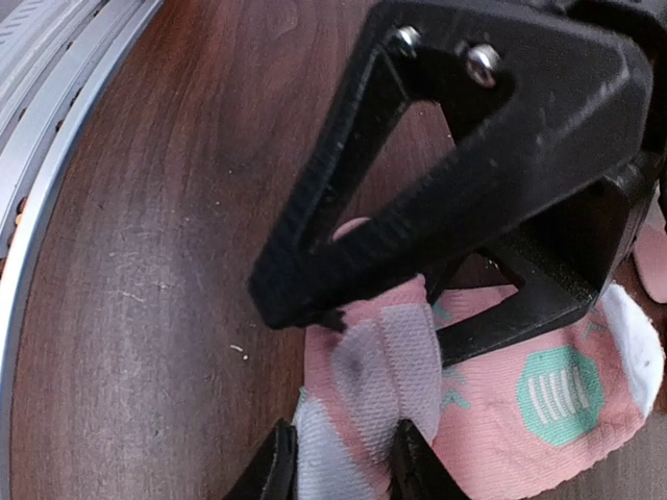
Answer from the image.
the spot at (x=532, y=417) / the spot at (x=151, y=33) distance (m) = 0.284
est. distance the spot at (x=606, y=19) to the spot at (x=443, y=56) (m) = 0.034
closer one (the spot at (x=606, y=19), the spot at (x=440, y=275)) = spot at (x=606, y=19)
